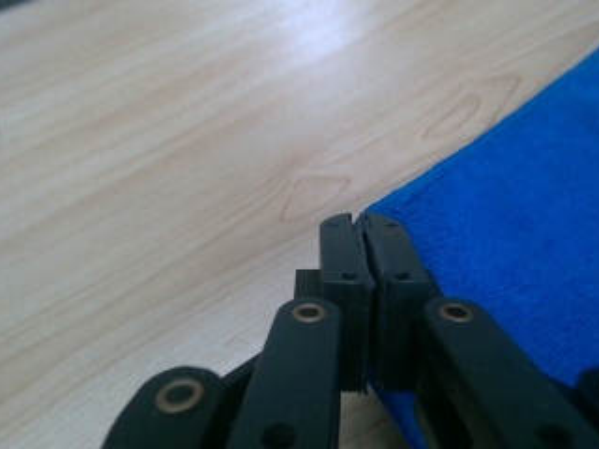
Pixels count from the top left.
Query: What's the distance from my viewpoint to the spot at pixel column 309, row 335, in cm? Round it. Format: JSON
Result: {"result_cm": 7}
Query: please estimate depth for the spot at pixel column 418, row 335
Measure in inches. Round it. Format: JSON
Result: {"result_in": 3}
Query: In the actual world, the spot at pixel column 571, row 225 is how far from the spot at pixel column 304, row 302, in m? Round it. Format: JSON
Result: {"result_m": 0.11}
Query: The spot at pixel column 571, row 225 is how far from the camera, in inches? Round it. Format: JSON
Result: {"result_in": 5}
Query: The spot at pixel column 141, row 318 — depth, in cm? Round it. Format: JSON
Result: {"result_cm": 13}
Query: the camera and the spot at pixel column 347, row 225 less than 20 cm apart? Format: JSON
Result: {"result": true}
